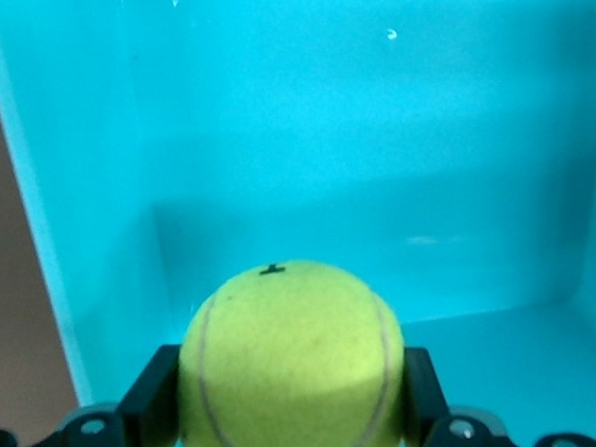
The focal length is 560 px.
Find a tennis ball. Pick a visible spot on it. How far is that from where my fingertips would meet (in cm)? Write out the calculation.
Where the fingertips would meet: at (296, 375), depth ≈ 16.4 cm
Tennis ball: at (291, 386), depth ≈ 12.6 cm
Forward = object depth - fingertip depth = 12.6 - 16.4 = -3.8 cm
Right of the fingertips ≈ 0.1 cm
Down from the fingertips ≈ -1.1 cm
Distance = √(forward² + right² + down²) = √((-3.8)² + 0.1² + (-1.1)²) = 4.0 cm
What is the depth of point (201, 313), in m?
0.144
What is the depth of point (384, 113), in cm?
25.4
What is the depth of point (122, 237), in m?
0.211
